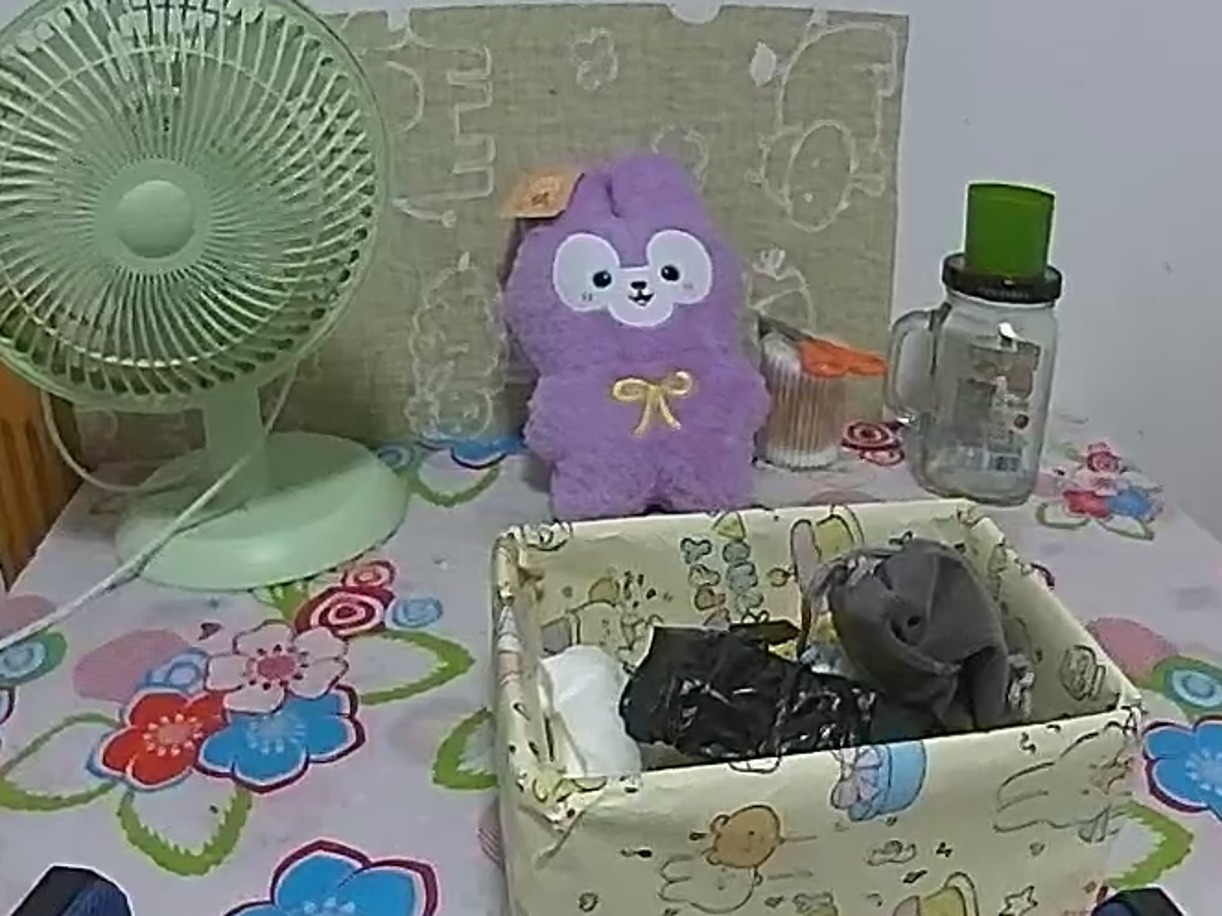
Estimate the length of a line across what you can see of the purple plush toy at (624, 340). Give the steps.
Physical span ≈ 12.4 cm
Edge pixels: (529, 358), (741, 320)
Span in pixels = sqrt((741 - 529)^2 + (358 - 320)^2) = 215 px
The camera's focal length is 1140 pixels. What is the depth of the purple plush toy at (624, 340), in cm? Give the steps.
Distance from the camera = focal length * physical span / span in pixels = 1140 * 12.4 / 215 = 65.7 cm
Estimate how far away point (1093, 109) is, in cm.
68.6
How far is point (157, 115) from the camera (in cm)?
43.5
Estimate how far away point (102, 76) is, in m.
0.423
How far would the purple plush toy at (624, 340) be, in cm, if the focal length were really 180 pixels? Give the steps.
Distance from the camera = focal length * physical span / span in pixels = 180 * 12.4 / 215 = 10.4 cm
